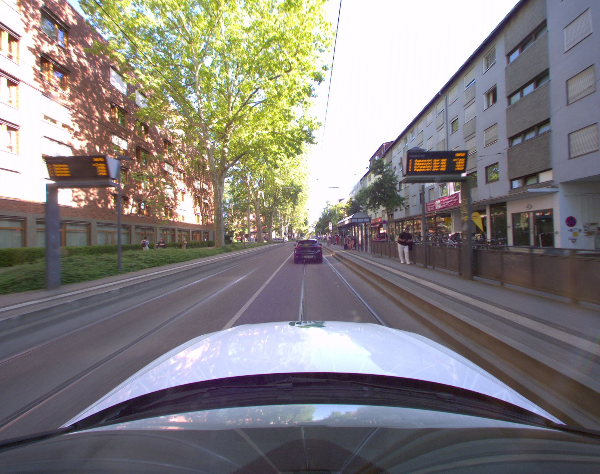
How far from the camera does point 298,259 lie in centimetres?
1282

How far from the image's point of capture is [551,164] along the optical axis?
12.4 m

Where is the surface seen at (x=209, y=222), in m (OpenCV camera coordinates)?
(-18.68, -2.51, 44.47)

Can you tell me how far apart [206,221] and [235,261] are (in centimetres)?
3182

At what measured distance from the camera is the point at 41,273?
6615 mm

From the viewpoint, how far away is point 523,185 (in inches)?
554

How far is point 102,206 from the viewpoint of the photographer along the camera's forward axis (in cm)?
2095

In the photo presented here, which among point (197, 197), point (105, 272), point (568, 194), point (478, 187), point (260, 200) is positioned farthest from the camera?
point (260, 200)

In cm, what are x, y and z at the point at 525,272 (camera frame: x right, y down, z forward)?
(470, 77, 476)

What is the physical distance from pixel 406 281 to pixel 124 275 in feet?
31.4

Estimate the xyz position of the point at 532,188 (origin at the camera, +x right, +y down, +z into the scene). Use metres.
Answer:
(12.41, -2.54, 12.19)

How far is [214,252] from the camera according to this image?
58.7ft

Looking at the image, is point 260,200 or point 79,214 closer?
point 79,214

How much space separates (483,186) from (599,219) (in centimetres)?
633

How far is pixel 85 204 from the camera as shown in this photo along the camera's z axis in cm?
1935

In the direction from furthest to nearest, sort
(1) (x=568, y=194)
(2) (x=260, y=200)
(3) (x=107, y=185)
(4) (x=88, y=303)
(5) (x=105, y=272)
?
(2) (x=260, y=200) → (1) (x=568, y=194) → (5) (x=105, y=272) → (3) (x=107, y=185) → (4) (x=88, y=303)

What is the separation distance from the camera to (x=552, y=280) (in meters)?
4.23

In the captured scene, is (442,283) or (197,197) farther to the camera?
(197,197)

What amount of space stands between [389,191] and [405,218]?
216 inches

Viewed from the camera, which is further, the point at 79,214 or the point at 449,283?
the point at 79,214

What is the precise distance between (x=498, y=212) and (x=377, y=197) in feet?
38.2

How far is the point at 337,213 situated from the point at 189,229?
4840 cm

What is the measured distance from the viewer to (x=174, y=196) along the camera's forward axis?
107ft
